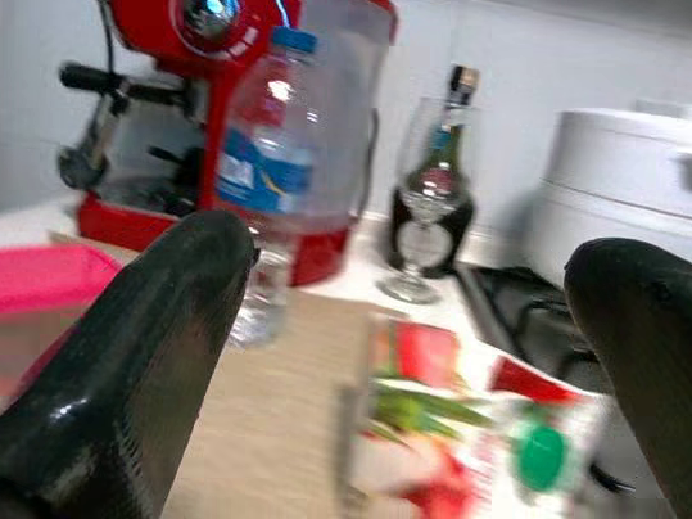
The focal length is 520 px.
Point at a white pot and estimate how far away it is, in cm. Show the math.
Location: (666, 165)
Opposite edges: (650, 208), (672, 116)
Size in the image = sqrt((672 - 650)^2 + (208 - 116)^2) = 95 px
Physical size ≈ 7.2 cm
Distance = focal length * physical size / size in the image = 520 * 7.2 / 95 = 39.4 cm
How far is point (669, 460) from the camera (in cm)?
7.3
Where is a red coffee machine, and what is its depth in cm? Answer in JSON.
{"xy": [198, 10], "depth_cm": 41.1}
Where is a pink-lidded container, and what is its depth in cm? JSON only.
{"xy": [22, 294], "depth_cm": 21.9}
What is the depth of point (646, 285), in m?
0.076
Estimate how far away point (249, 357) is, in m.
0.316
